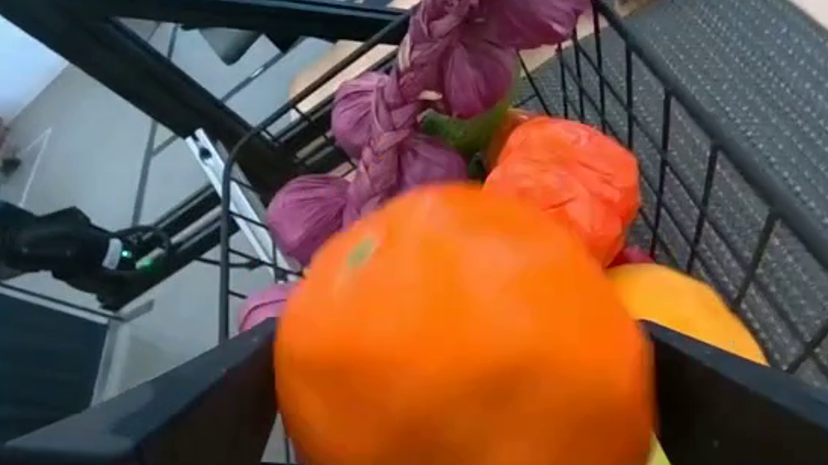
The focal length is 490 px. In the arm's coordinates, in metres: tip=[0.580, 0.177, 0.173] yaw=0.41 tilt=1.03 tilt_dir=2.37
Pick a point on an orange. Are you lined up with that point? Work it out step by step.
Orange: at (464, 355)
Spot straight below the gripper: (463, 338)
Error right in the image ≈ 0.014 m
Error up in the image ≈ -0.016 m
Image right, in the arm's axes = (cos(yaw), sin(yaw)) = (cos(0.41), sin(0.41)) = (0.917, 0.399)
Image up, in the arm's axes = (-sin(yaw), cos(yaw)) = (-0.399, 0.917)
Move = error right × image right + error up × image up = 0.014 × (0.917, 0.399) + (-0.016) × (-0.399, 0.917) = (0.019, -0.009) m
New position = tip + move = (0.580, 0.177) + (0.019, -0.009) = (0.599, 0.168) m
Length of the move = √(0.019² + (-0.009)²) = 0.021 m
Lined up (within 0.02 m)? 0.021 ≥ 0.02, so no
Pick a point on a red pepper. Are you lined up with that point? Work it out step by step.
Red pepper: at (571, 183)
Spot straight below the gripper: (463, 338)
Error right in the image ≈ 0.022 m
Error up in the image ≈ 0.066 m
Image right, in the arm's axes = (cos(yaw), sin(yaw)) = (cos(0.41), sin(0.41)) = (0.917, 0.399)
Image up, in the arm's axes = (-sin(yaw), cos(yaw)) = (-0.399, 0.917)
Move = error right × image right + error up × image up = 0.022 × (0.917, 0.399) + 0.066 × (-0.399, 0.917) = (-0.006, 0.069) m
New position = tip + move = (0.580, 0.177) + (-0.006, 0.069) = (0.574, 0.246) m
Length of the move = √((-0.006)² + 0.069²) = 0.069 m
Lined up (within 0.02 m)? 0.069 ≥ 0.02, so no
